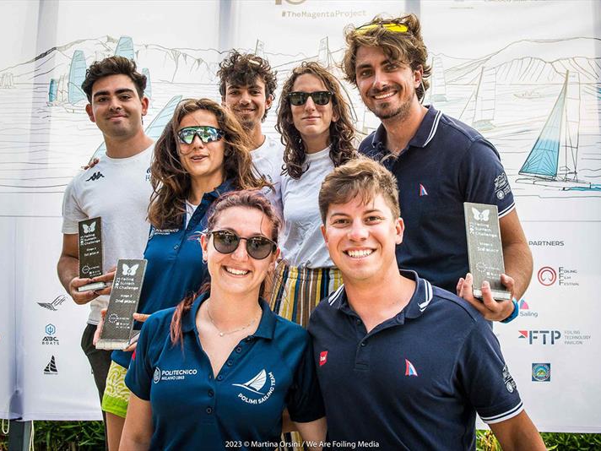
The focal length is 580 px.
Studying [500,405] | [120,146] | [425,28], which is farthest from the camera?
[425,28]

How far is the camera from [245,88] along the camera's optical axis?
3.51 m

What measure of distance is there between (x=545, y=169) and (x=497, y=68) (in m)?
0.79

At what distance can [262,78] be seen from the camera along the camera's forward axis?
3.53 meters

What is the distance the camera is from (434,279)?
2414 mm

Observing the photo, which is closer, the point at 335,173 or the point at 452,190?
the point at 335,173

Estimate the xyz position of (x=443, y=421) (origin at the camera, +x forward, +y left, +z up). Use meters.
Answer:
(1.85, -0.46, -0.63)

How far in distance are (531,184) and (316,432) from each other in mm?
2744

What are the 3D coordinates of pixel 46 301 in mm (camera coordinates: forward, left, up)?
(4162, 1831, -550)

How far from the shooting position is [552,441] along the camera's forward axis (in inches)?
168

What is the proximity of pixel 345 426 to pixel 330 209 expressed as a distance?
73cm

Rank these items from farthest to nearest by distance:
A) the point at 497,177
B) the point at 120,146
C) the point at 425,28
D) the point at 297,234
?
the point at 425,28
the point at 120,146
the point at 297,234
the point at 497,177

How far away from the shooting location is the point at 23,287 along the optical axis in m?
4.17

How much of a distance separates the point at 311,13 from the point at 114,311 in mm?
2779

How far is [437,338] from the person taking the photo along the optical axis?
1869mm

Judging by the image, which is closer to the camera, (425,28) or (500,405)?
(500,405)

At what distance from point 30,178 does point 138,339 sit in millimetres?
2558

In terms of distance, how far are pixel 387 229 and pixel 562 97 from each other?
2725 mm

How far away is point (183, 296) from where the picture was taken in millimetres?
2437

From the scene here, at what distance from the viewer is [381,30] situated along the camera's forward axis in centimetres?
267

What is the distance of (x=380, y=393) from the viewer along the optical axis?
1.83 metres

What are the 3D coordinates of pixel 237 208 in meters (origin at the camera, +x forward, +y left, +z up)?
(2.16, 0.23, 0.06)

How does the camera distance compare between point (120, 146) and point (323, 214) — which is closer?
point (323, 214)
